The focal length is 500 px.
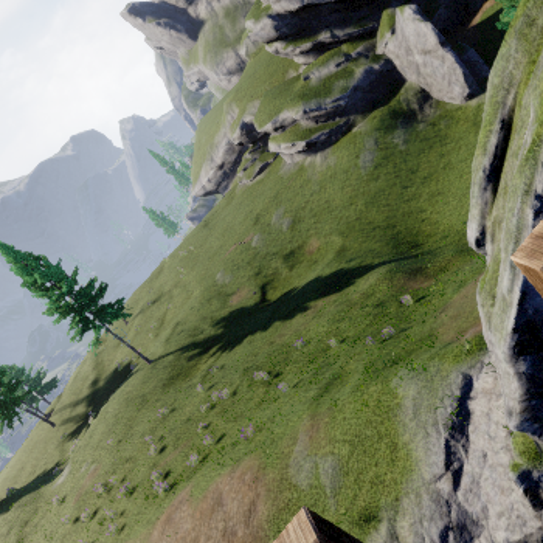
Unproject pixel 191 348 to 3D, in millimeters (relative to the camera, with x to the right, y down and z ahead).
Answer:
(-6158, 5790, 40426)

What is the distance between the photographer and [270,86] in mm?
54744

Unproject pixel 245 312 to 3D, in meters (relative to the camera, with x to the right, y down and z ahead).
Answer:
(-1.89, 2.99, 39.52)

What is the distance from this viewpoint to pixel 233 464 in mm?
22260

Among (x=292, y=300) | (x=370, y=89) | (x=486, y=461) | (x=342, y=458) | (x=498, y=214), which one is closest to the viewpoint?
(x=498, y=214)

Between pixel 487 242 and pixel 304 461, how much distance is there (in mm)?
11154

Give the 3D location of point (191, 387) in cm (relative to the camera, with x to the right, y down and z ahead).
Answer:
(-528, 758, 3503)

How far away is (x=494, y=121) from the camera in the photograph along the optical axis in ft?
34.8

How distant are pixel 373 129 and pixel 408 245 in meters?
14.4

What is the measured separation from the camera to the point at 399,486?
51.6 feet

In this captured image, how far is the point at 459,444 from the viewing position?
1457 centimetres

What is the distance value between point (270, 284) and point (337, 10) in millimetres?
26600

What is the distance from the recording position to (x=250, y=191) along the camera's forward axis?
2185 inches

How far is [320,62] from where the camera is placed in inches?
1829

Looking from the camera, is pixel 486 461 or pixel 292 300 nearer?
pixel 486 461

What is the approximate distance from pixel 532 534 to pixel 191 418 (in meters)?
22.0

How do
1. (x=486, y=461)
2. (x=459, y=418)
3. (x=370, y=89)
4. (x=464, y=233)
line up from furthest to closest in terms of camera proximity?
1. (x=370, y=89)
2. (x=464, y=233)
3. (x=459, y=418)
4. (x=486, y=461)

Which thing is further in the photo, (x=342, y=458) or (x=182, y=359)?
(x=182, y=359)

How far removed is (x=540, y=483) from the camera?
1170 centimetres

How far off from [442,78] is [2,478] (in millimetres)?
57814

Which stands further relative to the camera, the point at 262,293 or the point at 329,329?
the point at 262,293

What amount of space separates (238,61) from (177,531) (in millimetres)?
63502

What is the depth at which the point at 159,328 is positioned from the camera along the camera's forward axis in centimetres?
5025
